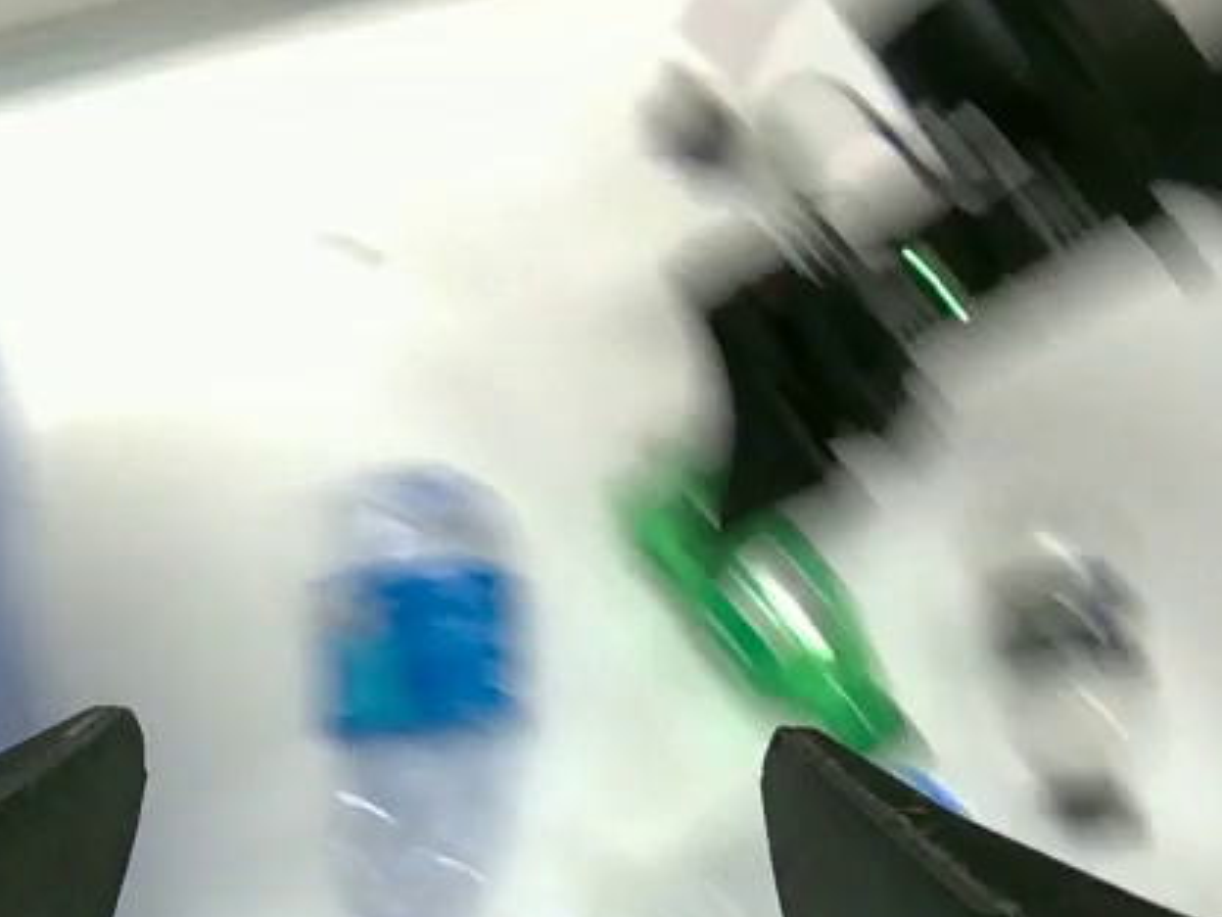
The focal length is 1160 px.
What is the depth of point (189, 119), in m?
0.59
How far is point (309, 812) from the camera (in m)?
0.46
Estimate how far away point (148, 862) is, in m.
0.44
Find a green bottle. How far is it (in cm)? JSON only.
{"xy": [759, 589], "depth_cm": 48.4}
